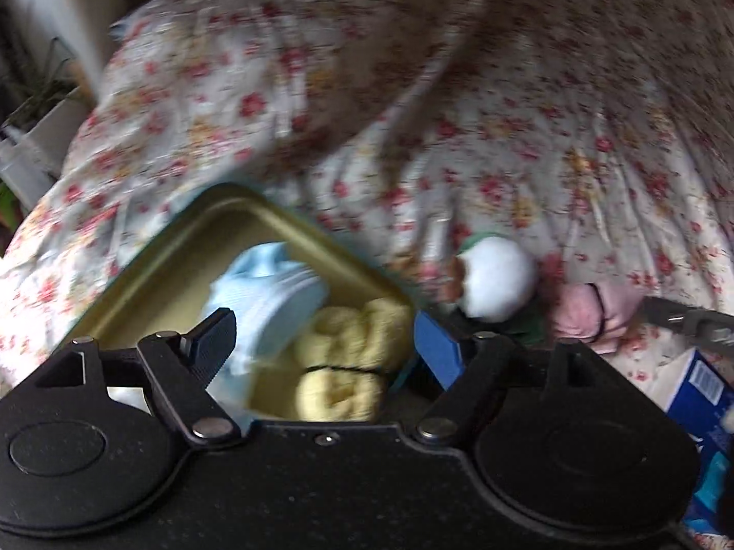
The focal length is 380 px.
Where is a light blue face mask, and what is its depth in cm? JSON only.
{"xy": [273, 293], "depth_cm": 21.2}
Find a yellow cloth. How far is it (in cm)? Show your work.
Location: (373, 339)
Edges: (298, 360), (405, 359)
Size in pixels = sqrt((405 - 298)^2 + (360 - 359)^2) = 107 px
Physical size: about 6.6 cm
Distance = focal length * physical size / size in pixels = 380 * 6.6 / 107 = 23.4 cm
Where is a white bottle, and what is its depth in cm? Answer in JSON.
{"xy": [20, 175], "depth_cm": 45.3}
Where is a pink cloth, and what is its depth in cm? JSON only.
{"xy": [595, 313], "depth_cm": 21.9}
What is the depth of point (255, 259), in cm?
23.7
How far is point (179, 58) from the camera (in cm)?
31.0
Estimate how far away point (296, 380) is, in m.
0.24
